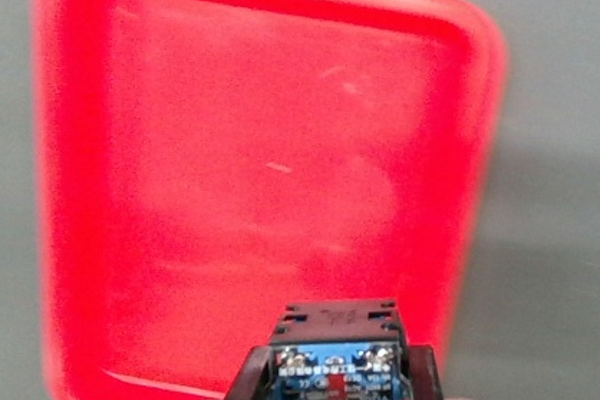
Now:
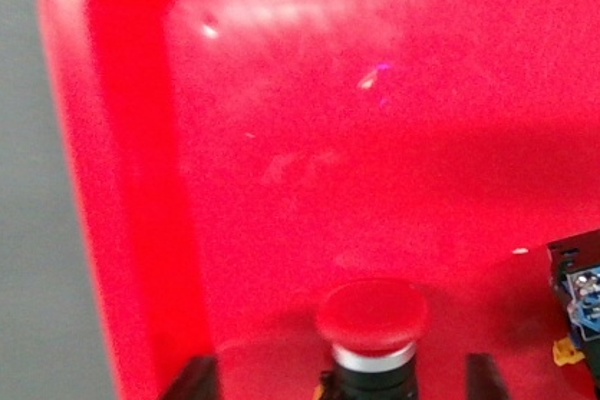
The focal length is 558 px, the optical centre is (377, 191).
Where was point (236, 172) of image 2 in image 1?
[132, 95]
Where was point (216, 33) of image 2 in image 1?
[132, 19]
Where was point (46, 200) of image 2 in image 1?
[24, 89]
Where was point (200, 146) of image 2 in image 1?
[115, 77]
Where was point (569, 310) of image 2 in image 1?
moved
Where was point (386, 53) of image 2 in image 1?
[221, 48]
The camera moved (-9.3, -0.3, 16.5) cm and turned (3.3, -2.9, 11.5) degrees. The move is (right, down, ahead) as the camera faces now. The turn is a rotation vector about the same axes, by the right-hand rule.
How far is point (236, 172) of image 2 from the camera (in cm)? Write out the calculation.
Same point in image 1: (132, 95)
Lens distortion: small
With the camera's turn undone = (132, 95) rotated by (-3.3, 2.9, -11.5) degrees = (156, 176)
Disparity in x = 156 - 236 = -80 px
Pixels from centre = 156 - 377 = -221 px
Depth = (focal length · move right - pixels from centre · move ahead) / disparity = (558 · (-9.3) - (-221) · 16.5) / (-80) = (-5189.4 - (-3646.5)) / (-80) = -1542.9 / (-80) = 19.3 cm
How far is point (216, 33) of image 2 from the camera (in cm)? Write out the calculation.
Same point in image 1: (132, 19)
Lens distortion: small
With the camera's turn undone = (132, 19) rotated by (-3.3, 2.9, -11.5) degrees = (143, 104)
Disparity in x = 143 - 216 = -73 px
Pixels from centre = 143 - 377 = -234 px
Depth = (focal length · move right - pixels from centre · move ahead) / disparity = (558 · (-9.3) - (-234) · 16.5) / (-73) = (-5189.4 - (-3861)) / (-73) = -1328.4 / (-73) = 18.2 cm
